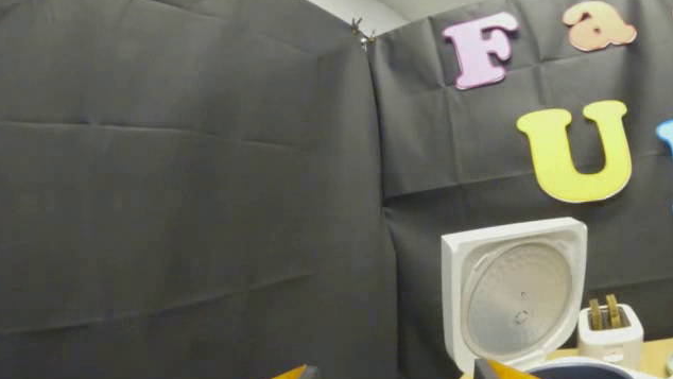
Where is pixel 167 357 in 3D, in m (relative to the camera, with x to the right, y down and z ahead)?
(-0.379, 0.386, 0.576)

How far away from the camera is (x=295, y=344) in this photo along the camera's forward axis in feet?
2.766

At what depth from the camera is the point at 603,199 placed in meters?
0.758

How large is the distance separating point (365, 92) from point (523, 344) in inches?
48.58

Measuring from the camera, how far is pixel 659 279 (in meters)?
0.597

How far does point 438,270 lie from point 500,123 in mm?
618

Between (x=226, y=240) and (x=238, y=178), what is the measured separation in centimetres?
17.9

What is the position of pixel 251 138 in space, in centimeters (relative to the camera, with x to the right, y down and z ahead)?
(-23.6, -15.9, 90.0)

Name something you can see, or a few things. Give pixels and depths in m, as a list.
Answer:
- rice cooker [555,364]: 0.422 m

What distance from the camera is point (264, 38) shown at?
1.008 m

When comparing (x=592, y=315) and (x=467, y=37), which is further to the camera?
(x=467, y=37)

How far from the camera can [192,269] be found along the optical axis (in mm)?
690

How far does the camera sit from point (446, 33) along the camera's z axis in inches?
48.62

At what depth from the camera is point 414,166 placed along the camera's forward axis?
4.065 feet

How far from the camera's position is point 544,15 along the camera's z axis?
0.946 meters

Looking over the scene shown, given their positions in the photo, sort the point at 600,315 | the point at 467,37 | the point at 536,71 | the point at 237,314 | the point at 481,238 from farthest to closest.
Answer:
1. the point at 467,37
2. the point at 536,71
3. the point at 237,314
4. the point at 600,315
5. the point at 481,238

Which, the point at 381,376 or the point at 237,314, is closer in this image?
the point at 237,314

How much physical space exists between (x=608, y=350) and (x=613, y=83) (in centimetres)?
90.0
